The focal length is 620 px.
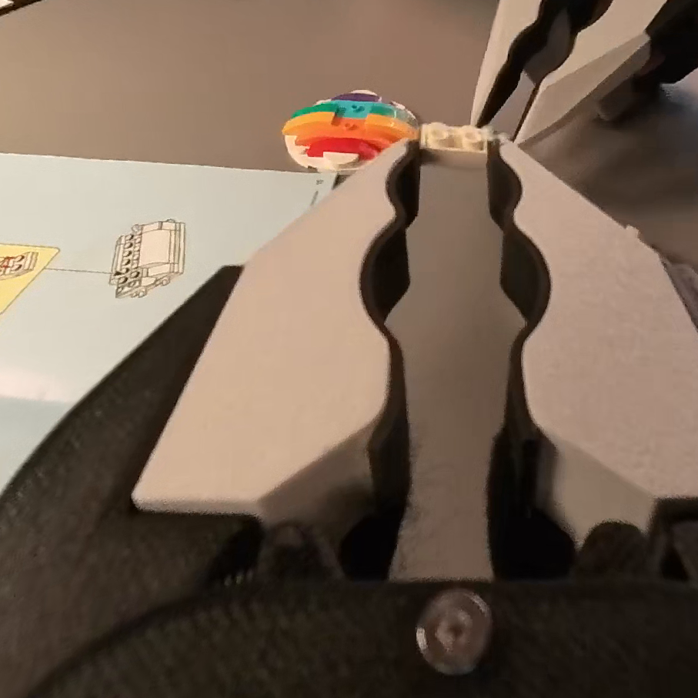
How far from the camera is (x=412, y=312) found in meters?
0.222

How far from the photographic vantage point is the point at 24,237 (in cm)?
26.4

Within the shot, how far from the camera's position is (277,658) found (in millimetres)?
57

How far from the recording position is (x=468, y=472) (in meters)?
0.186

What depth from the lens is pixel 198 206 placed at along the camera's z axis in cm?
26.6

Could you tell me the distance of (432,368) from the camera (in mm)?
208

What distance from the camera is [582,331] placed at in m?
0.081

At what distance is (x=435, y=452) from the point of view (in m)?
0.191
